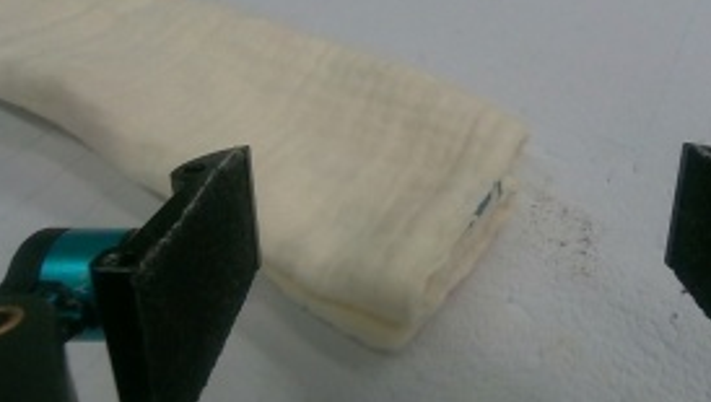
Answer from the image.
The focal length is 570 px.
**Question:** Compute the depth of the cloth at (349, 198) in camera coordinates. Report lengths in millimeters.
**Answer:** About 149 mm.

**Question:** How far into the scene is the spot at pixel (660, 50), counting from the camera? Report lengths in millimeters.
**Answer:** About 206 mm.

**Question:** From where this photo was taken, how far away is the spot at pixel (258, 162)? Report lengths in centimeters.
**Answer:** About 15.8 cm.

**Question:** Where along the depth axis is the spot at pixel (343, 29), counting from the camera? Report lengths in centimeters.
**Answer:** About 22.4 cm.

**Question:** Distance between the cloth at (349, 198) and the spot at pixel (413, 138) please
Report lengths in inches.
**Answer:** About 1.0 in.

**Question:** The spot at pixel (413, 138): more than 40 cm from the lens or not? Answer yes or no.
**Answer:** No.

